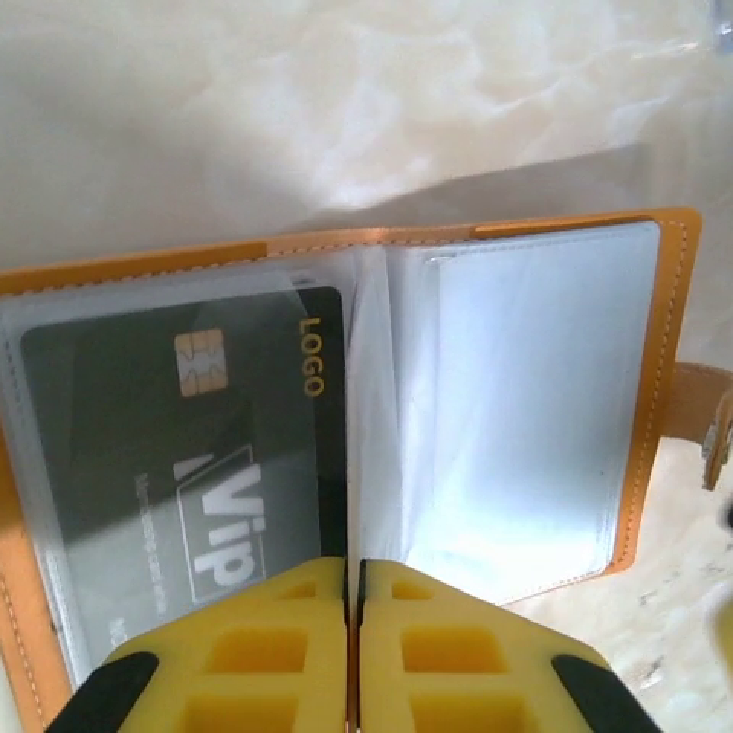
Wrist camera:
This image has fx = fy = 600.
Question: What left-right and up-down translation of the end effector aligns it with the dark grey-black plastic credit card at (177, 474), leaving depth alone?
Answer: Just 3.2 centimeters left and 0.7 centimeters up.

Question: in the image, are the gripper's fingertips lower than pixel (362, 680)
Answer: No.

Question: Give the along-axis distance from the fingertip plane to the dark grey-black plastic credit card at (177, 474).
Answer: 2.0 centimeters forward.

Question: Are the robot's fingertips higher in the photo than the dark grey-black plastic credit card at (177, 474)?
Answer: No.

